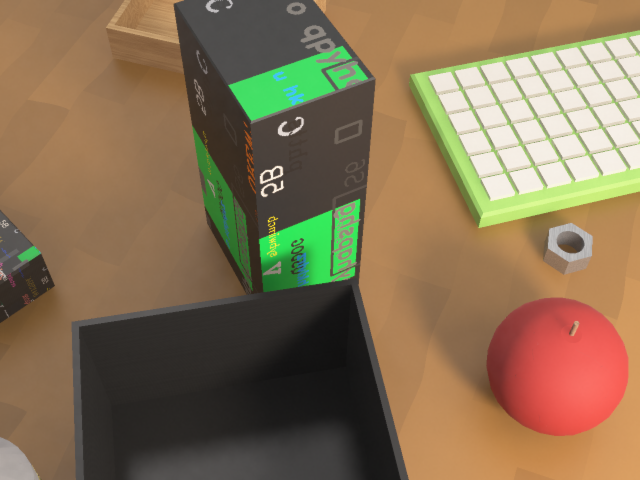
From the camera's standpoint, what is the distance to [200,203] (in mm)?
554

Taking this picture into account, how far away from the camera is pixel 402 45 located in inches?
25.31

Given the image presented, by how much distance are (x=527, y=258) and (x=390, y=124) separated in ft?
0.44

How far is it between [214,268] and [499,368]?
0.597 feet

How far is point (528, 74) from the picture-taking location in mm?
603

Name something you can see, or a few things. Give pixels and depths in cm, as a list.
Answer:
- nut (570,239): 53.3 cm

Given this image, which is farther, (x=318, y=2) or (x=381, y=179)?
(x=318, y=2)

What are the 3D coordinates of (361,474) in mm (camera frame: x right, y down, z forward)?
(21, 119, 447)

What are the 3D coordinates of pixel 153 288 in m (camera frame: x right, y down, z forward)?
(-0.098, 0.028, 0.516)

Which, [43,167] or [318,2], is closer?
[43,167]

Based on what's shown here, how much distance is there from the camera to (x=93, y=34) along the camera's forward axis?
64.7cm

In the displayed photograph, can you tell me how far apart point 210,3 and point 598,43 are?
0.33m

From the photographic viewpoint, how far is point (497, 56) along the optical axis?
2.090 feet

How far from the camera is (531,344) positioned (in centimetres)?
42.7

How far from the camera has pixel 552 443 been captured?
1.513 ft

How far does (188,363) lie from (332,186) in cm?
11.7

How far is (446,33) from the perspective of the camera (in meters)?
0.65

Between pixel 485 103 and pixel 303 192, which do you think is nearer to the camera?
pixel 303 192
